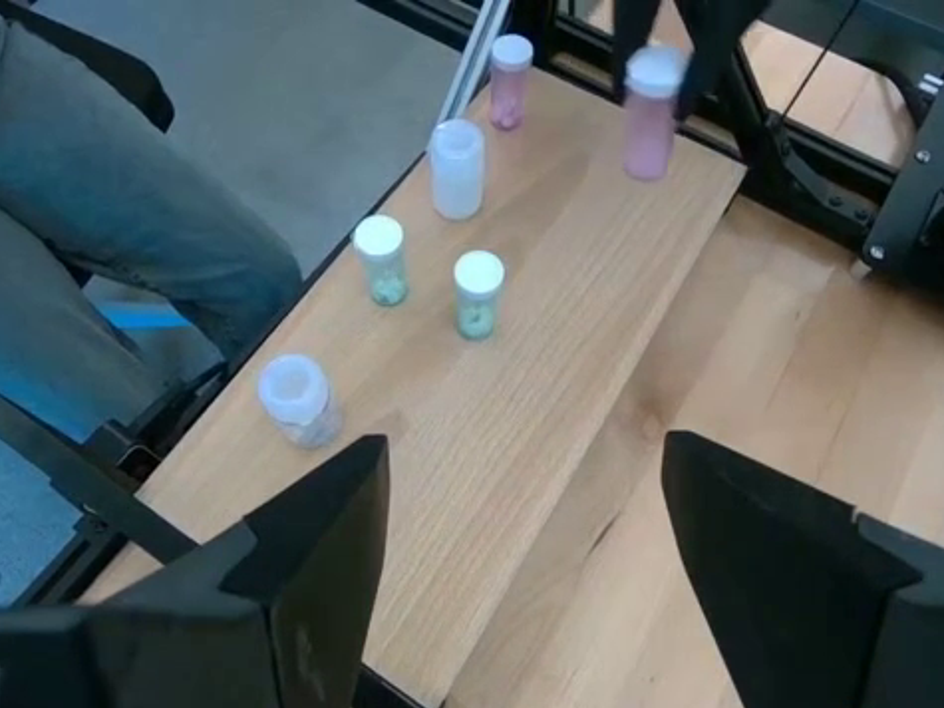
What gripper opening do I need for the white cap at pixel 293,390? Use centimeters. approximately 3.5 cm
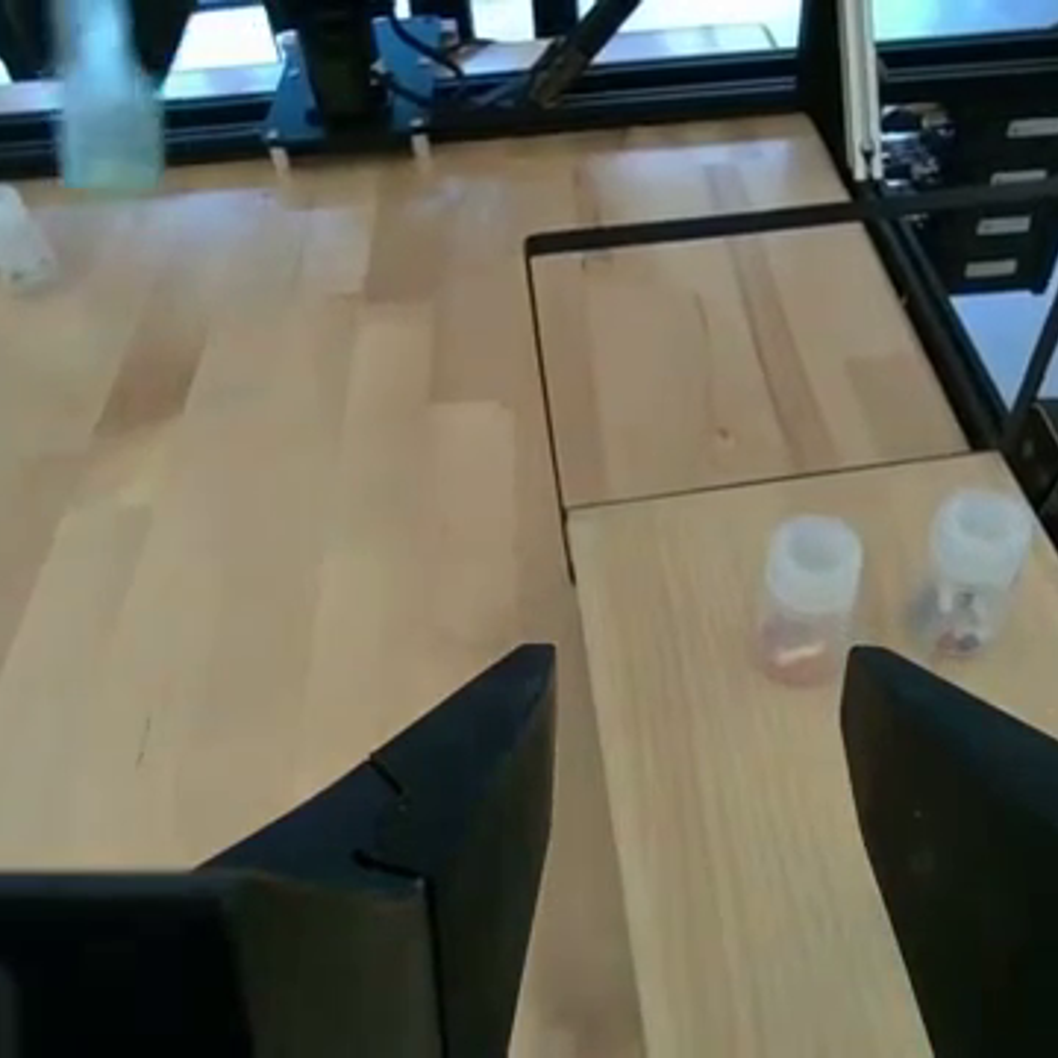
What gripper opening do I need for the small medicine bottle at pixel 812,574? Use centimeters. approximately 3.1 cm
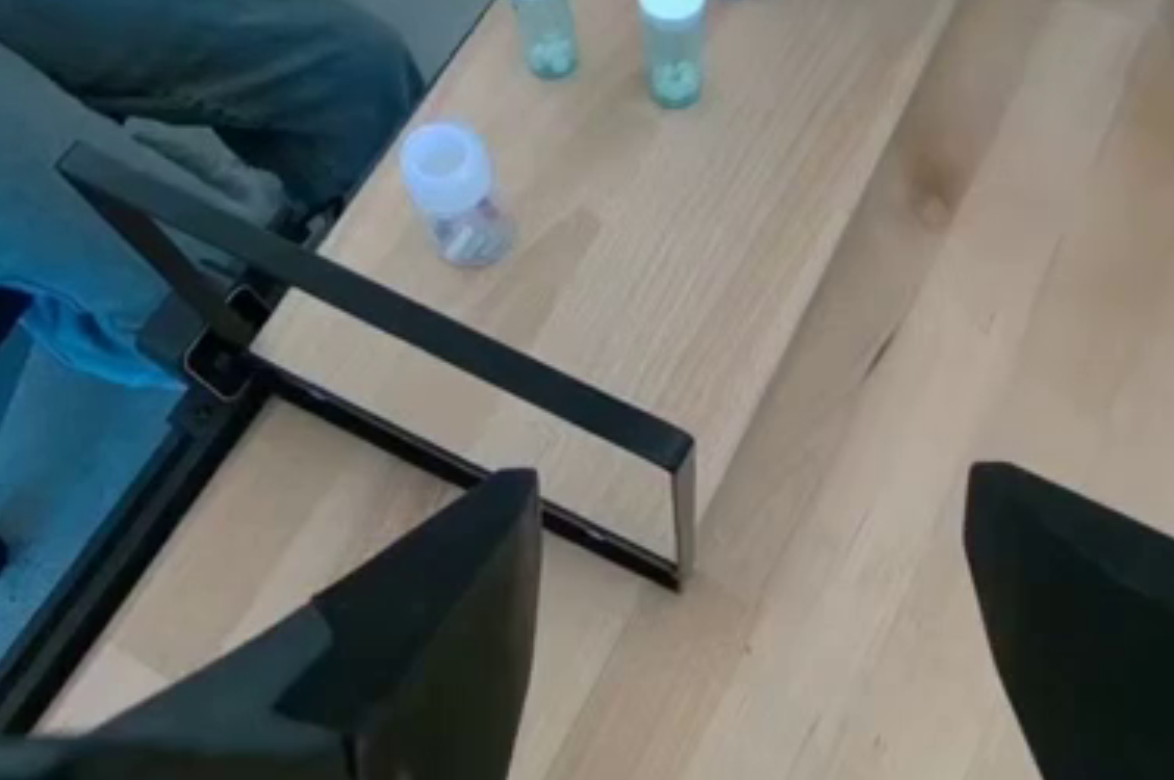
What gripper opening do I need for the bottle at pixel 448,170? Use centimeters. approximately 3.0 cm
